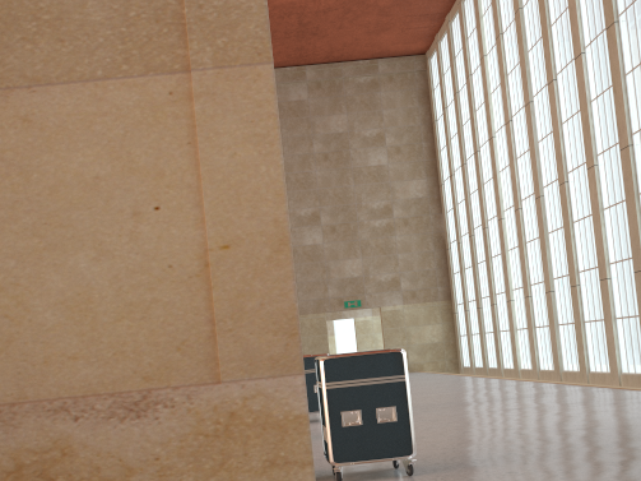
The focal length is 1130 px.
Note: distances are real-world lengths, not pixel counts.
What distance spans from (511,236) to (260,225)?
40.7 meters

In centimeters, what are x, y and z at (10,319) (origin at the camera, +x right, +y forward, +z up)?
(-202, 730, -52)

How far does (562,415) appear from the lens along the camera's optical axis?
67.5ft

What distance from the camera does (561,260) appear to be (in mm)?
40103

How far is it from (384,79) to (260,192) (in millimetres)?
56222

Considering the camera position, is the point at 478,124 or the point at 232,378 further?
the point at 478,124

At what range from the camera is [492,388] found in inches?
1323

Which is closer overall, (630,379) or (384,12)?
(630,379)

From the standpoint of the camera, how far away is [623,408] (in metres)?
20.7

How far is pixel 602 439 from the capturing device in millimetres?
15569

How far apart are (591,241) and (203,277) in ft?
100

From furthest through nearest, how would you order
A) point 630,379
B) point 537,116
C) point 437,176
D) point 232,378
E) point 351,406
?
point 437,176, point 537,116, point 630,379, point 351,406, point 232,378

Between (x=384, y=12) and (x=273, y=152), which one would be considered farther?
(x=384, y=12)

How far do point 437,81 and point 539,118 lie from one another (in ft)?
65.8

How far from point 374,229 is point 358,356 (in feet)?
159

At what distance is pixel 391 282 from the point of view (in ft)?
203

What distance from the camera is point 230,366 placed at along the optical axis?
731 centimetres

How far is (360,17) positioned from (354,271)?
46.5 ft

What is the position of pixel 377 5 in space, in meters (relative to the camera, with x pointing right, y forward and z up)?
(2.65, 53.27, 10.88)

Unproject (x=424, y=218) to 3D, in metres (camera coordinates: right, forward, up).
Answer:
(5.72, 62.20, 1.16)

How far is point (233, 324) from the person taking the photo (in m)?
7.34

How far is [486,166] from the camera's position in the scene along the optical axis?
2006 inches

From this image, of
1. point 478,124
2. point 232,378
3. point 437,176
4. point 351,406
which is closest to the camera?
point 232,378
